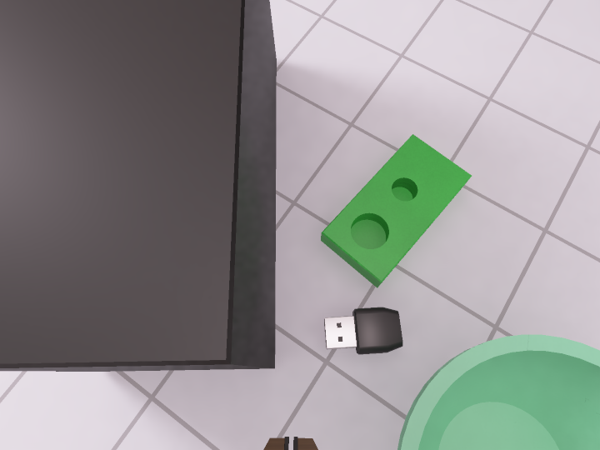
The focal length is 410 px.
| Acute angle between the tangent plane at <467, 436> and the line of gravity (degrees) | 90 |
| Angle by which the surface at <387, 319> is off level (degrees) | 8 |
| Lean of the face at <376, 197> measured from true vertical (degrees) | 90 |
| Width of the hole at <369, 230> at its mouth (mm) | 16 |
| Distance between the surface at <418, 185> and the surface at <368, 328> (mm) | 65 |
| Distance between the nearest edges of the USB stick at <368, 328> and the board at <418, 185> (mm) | 9 |
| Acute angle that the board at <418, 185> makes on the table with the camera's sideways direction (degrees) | 48 |
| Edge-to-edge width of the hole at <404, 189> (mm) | 11 |
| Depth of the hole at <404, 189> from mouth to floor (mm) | 9 |
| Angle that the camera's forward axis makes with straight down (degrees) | 20 |
